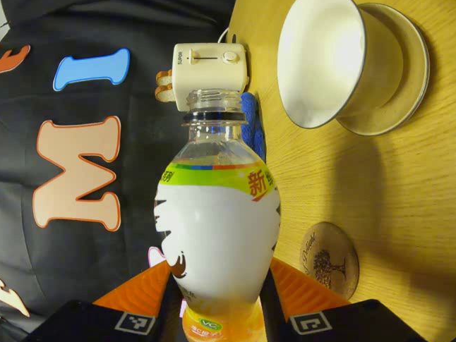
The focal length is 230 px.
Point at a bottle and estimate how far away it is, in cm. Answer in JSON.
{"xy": [218, 193], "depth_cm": 9.1}
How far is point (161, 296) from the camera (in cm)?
9.2
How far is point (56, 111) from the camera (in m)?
0.67
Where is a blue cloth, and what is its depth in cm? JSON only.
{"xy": [253, 131], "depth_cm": 43.6}
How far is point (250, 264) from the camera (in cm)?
9.6
